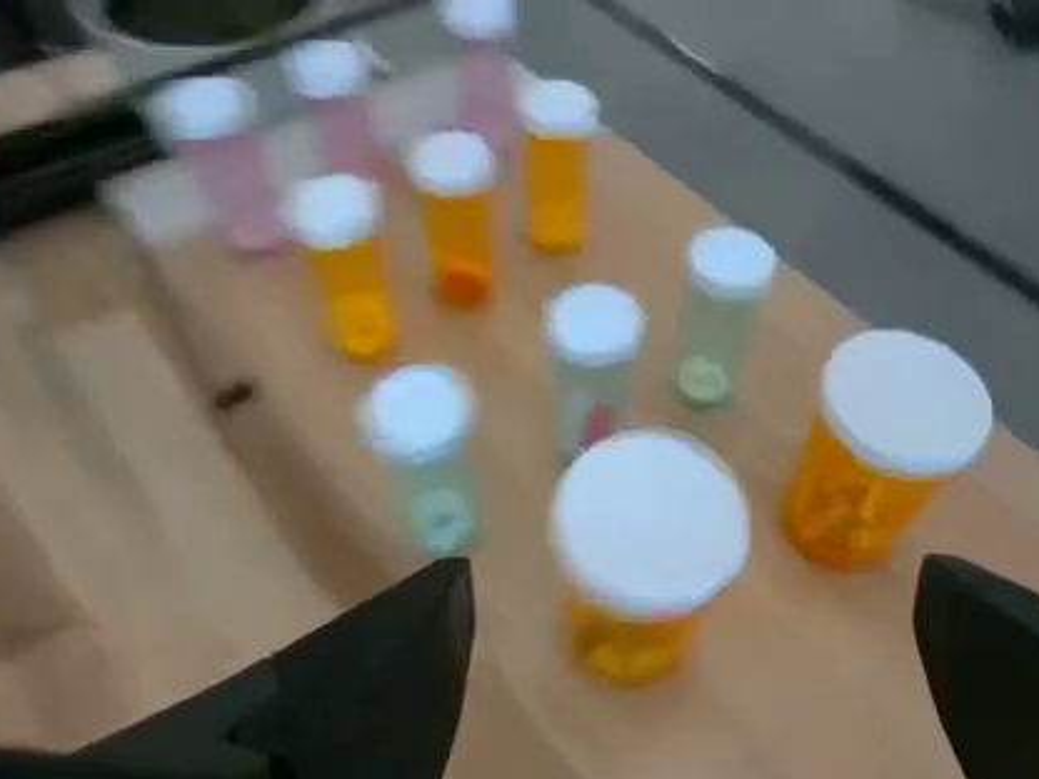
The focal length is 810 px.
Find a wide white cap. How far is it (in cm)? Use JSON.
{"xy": [415, 415], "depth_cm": 20.3}
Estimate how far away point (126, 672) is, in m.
0.362
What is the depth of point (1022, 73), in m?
2.297
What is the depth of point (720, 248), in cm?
24.5
